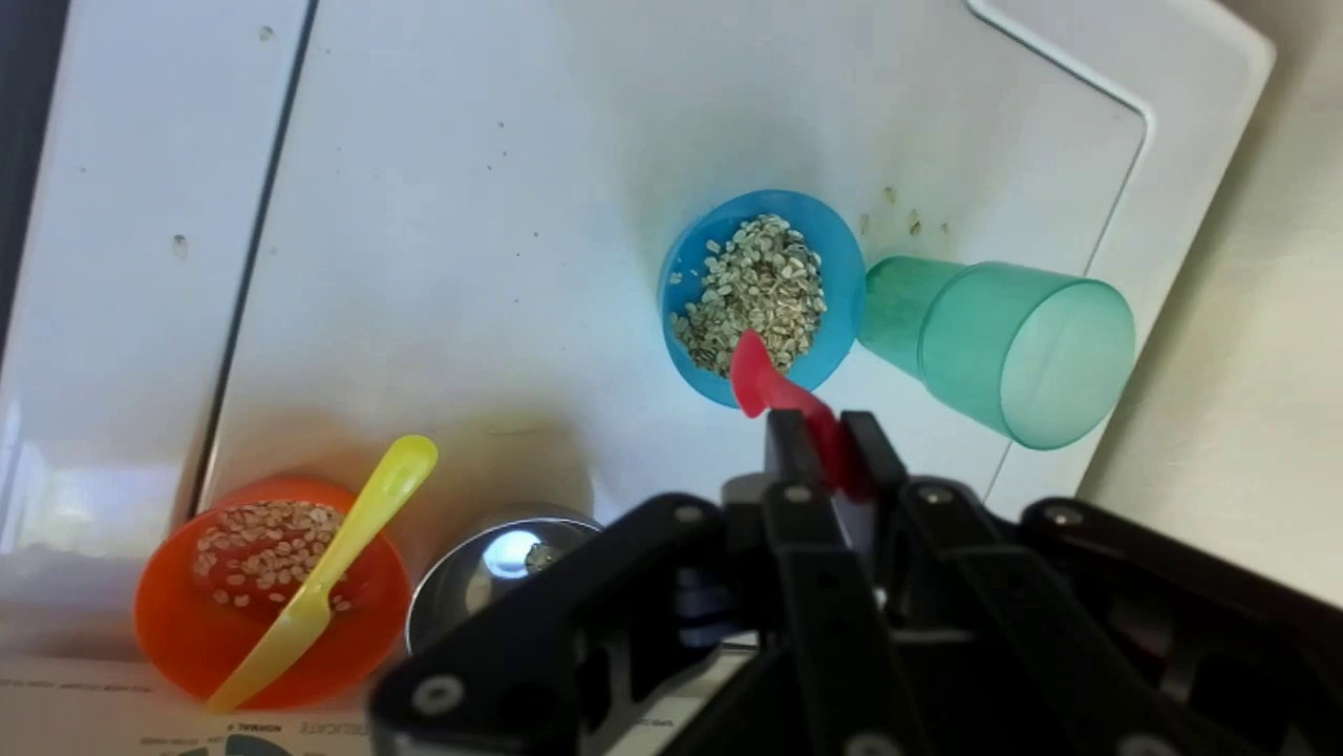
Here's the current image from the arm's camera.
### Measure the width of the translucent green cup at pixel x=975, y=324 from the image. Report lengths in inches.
About 3.2 inches

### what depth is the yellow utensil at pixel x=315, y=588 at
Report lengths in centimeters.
About 36.4 centimeters

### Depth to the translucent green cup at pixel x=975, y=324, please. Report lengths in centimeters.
About 37.6 centimeters

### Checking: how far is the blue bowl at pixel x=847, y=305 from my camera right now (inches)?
About 17.7 inches

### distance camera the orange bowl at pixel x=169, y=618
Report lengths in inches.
About 14.5 inches

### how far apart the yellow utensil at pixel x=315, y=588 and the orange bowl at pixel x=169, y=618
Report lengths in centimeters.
About 7.3 centimeters

